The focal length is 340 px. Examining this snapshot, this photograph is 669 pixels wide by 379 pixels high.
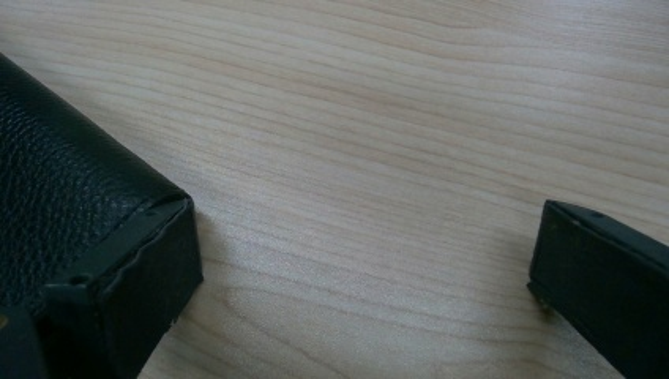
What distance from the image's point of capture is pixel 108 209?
0.239 feet

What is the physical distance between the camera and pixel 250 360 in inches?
3.39

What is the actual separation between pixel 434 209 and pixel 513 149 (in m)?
0.036

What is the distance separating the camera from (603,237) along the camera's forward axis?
0.066m

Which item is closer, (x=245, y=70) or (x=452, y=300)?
(x=452, y=300)

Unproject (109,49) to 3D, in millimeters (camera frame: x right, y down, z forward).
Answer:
(-89, -56, 136)

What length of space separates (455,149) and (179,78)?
10.3 cm

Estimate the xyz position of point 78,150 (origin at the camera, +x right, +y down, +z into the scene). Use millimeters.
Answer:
(-61, -9, 81)

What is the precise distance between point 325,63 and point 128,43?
0.081m

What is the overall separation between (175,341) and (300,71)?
0.098 metres

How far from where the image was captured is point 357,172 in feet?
0.360

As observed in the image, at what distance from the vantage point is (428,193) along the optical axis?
10.6 cm

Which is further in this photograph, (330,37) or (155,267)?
(330,37)

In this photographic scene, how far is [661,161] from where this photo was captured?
4.36 inches

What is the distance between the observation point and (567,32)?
5.47 inches

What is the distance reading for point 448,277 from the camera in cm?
9.5

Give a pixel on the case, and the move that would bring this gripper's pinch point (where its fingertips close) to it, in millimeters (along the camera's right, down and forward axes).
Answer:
(54,196), offset (-71, -5, -37)

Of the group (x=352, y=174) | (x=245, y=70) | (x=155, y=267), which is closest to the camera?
(x=155, y=267)
